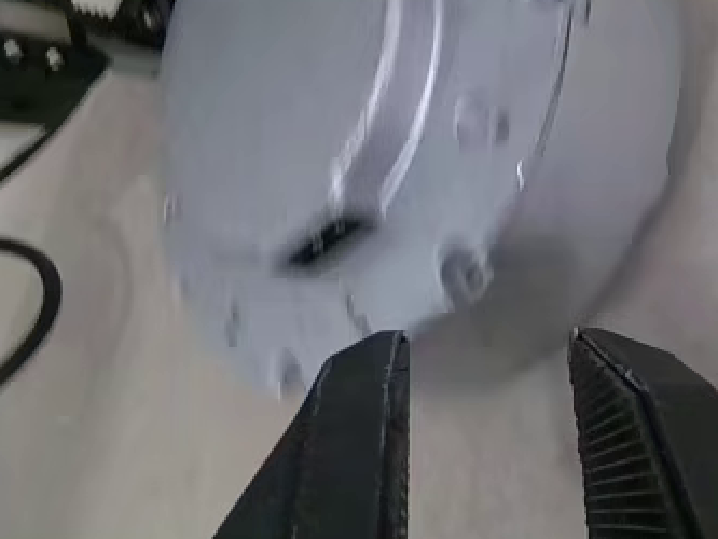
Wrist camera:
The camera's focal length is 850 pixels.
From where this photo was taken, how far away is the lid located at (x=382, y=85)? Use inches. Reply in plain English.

I'd say 4.1 inches.

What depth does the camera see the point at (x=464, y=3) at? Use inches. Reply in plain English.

I'd say 4.2 inches.

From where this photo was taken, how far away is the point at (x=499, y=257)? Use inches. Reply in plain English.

4.1 inches or so.

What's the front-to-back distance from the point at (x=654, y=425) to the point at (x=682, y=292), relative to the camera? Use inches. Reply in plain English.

1.8 inches more distance.

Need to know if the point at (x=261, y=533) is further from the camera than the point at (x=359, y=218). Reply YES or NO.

NO

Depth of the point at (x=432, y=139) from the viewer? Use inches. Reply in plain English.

Around 4.2 inches.

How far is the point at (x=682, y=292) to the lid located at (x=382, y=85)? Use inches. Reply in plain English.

2.0 inches

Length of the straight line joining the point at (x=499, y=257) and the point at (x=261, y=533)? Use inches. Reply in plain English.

Just about 2.0 inches.

